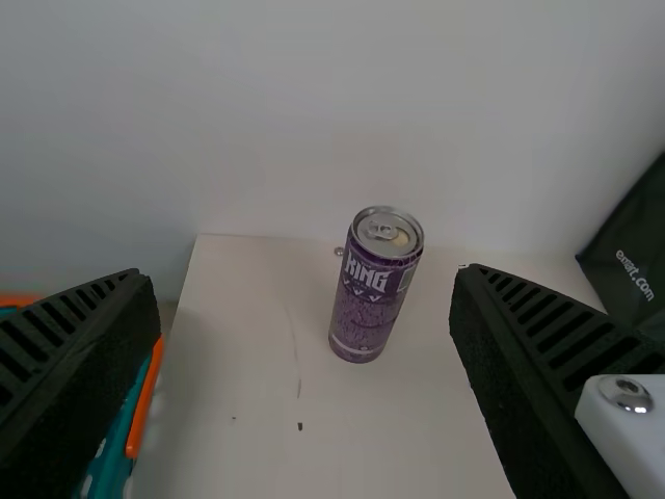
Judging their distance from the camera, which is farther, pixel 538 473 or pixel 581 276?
pixel 581 276

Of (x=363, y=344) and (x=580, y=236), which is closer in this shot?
(x=363, y=344)

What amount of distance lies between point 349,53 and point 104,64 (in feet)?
0.691

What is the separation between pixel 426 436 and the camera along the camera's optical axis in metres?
0.350

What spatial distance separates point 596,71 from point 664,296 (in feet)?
0.777

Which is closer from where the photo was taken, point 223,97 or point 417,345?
point 223,97

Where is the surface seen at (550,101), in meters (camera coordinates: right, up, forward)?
(0.206, 0.134, 0.380)

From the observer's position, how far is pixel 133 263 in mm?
515

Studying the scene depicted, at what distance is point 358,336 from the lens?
13.97 inches

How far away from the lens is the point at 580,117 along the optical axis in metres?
0.393

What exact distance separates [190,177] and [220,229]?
7.7cm

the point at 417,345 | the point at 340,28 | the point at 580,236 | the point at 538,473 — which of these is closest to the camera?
the point at 538,473

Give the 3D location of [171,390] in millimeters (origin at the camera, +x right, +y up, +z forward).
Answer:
(-140, -129, 352)

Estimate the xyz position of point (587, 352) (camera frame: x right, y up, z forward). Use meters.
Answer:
(0.049, -0.021, 0.077)

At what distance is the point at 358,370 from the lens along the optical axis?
0.385 meters

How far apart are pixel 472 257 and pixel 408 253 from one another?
249mm

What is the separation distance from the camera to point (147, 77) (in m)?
0.353

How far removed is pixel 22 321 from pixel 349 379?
32.2 cm

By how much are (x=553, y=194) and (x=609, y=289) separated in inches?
5.18

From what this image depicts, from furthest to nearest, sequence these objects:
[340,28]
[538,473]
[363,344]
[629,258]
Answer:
[629,258]
[363,344]
[340,28]
[538,473]

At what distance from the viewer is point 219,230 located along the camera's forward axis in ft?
1.579

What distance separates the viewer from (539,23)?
1.090 feet

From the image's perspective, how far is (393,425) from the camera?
353mm
